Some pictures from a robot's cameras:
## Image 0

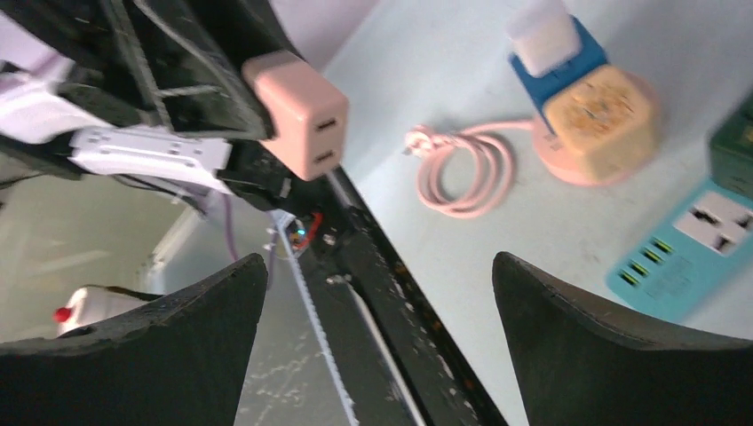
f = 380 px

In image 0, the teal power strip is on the right.
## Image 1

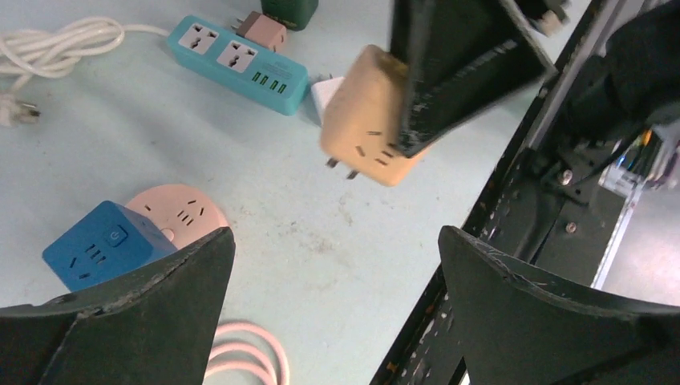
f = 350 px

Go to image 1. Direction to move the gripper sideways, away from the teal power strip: right.
